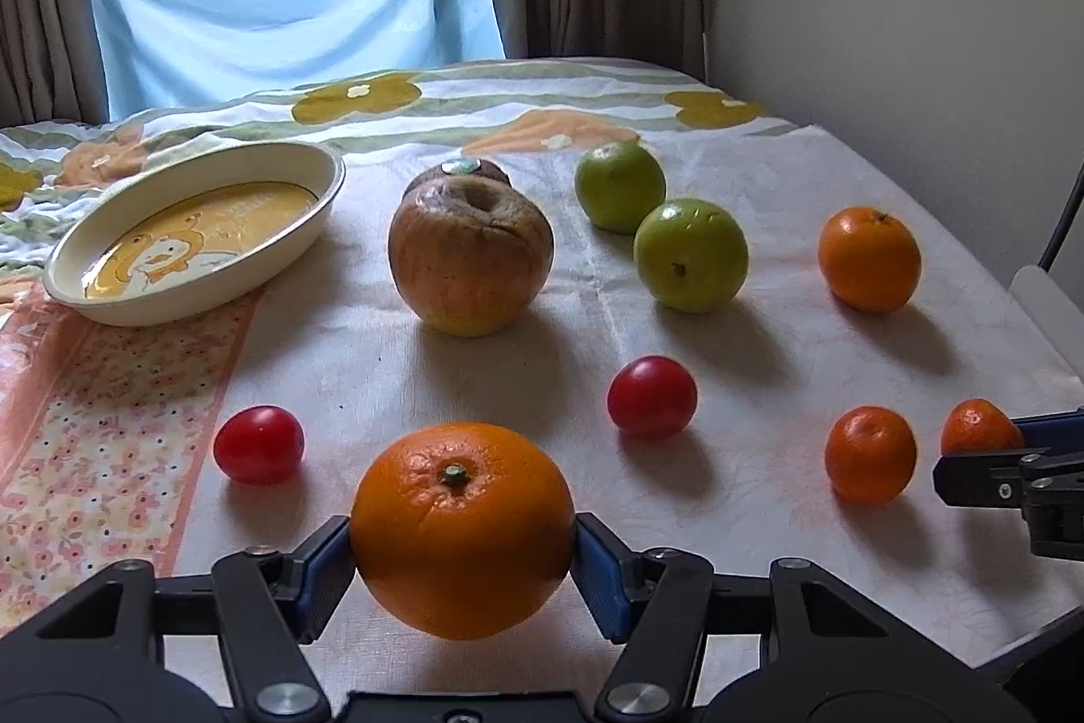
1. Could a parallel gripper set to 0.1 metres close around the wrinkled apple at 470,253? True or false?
True
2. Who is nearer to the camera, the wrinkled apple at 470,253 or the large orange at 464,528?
The large orange
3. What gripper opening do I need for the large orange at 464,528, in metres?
Around 0.050 metres
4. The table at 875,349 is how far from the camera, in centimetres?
Around 23.9 centimetres
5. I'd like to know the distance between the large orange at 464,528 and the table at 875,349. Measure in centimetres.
Around 23.9 centimetres
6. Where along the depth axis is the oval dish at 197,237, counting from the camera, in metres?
Around 0.348 metres
